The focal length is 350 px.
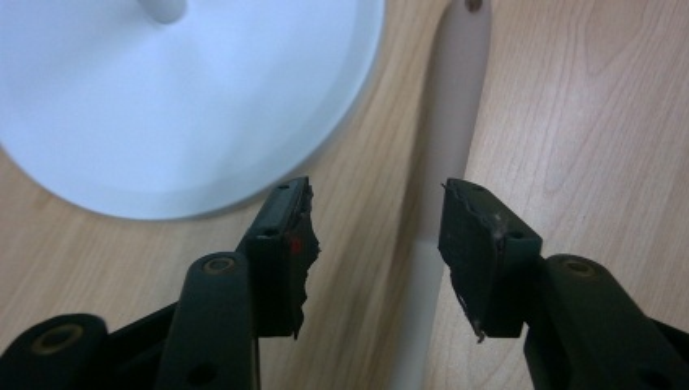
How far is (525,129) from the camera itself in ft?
0.524

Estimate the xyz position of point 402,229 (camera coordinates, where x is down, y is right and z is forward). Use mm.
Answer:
(16, 26, 160)

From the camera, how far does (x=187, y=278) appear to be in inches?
2.62

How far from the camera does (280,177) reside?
0.513ft

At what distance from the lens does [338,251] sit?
0.529 ft

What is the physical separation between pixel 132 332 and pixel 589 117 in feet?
0.609

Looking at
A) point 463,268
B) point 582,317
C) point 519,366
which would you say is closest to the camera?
point 582,317

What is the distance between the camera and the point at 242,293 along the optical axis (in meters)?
0.063

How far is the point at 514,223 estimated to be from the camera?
0.076 meters

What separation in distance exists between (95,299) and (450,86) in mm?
196

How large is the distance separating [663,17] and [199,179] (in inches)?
8.81

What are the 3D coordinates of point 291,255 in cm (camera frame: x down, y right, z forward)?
(1.4, -1.2, 7.9)

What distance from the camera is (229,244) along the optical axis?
0.167m

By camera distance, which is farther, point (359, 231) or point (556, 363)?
point (359, 231)

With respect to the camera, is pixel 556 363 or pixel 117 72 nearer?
pixel 556 363

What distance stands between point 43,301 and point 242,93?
0.142m

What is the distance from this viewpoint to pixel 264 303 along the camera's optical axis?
0.077 m
